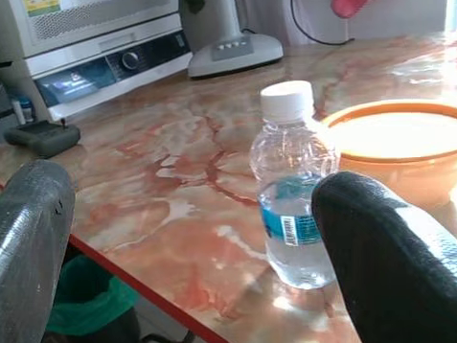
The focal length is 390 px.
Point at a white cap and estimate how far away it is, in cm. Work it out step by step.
Pixel: (286, 101)
Opposite edges: (262, 104), (312, 98)
Size in the image = sqrt((312 - 262)^2 + (104 - 98)^2) = 50 px
Physical size ≈ 2.8 cm
Distance from the camera = focal length * physical size / size in the image = 390 * 2.8 / 50 = 21.8 cm
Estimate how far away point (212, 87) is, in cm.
83.9
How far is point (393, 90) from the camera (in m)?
0.568
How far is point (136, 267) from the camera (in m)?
0.331
